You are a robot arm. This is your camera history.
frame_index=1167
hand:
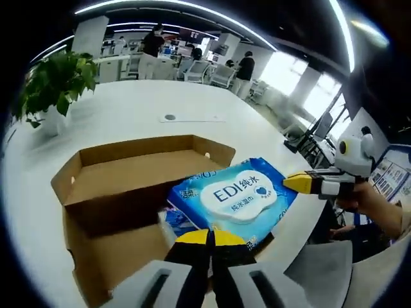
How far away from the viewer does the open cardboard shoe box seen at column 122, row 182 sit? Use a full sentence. The distance from the camera to the open cardboard shoe box seen at column 122, row 182 is 17.2 centimetres.
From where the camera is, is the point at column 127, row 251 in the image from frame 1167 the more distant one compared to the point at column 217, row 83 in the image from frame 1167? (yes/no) no
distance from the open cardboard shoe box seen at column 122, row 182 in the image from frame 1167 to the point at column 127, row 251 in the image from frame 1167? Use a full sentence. A string stretched from the open cardboard shoe box seen at column 122, row 182 in the image from frame 1167 to the point at column 127, row 251 in the image from frame 1167 would measure 11.8 centimetres.
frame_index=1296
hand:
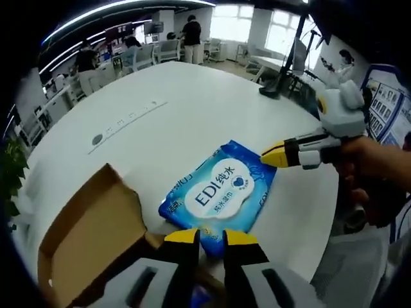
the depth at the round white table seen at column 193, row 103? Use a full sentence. The camera sees the round white table seen at column 193, row 103 at a depth of 38.1 centimetres.
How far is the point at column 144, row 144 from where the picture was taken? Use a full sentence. The camera depth at the point at column 144, row 144 is 27.2 centimetres.
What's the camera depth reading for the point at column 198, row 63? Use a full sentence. By my estimate, the point at column 198, row 63 is 267.1 centimetres from the camera.
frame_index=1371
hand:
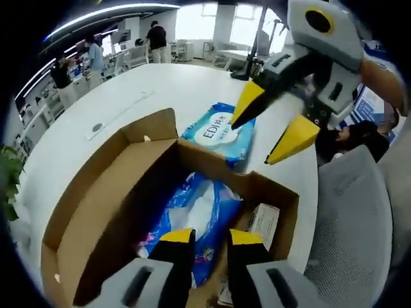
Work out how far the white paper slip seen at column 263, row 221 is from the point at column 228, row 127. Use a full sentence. Taking depth into account, the white paper slip seen at column 263, row 221 and the point at column 228, row 127 are 17.6 centimetres apart.
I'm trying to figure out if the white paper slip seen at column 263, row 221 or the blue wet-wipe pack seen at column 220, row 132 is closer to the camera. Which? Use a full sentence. In the comparison between the white paper slip seen at column 263, row 221 and the blue wet-wipe pack seen at column 220, row 132, the closer to the camera is the white paper slip.
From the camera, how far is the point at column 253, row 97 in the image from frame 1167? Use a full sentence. The point at column 253, row 97 in the image from frame 1167 lies at roughly 389.5 centimetres from the camera.
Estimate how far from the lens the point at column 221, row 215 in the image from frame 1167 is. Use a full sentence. The camera depth at the point at column 221, row 215 in the image from frame 1167 is 12.9 centimetres.
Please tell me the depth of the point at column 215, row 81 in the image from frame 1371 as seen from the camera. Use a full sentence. The point at column 215, row 81 in the image from frame 1371 is at a depth of 49.7 centimetres.
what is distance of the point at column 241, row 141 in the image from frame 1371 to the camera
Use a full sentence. The picture puts the point at column 241, row 141 in the image from frame 1371 at a depth of 22.9 centimetres.
